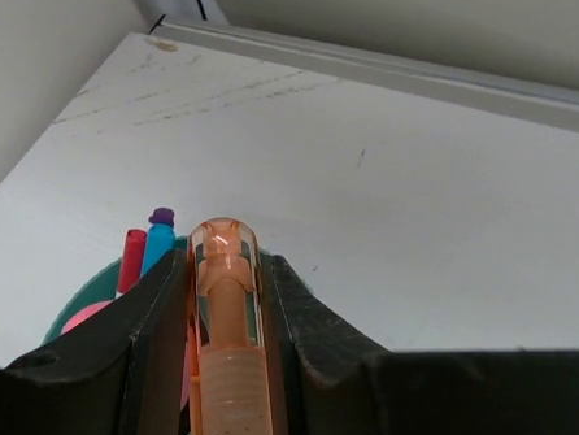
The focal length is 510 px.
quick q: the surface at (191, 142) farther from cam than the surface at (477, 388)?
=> yep
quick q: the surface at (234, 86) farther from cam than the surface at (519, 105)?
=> yep
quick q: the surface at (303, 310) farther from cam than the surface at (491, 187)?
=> nope
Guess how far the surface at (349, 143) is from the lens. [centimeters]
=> 38.0 centimetres
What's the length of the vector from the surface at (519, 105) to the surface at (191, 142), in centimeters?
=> 24.9 centimetres
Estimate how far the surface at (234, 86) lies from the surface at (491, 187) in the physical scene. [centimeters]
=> 22.5 centimetres
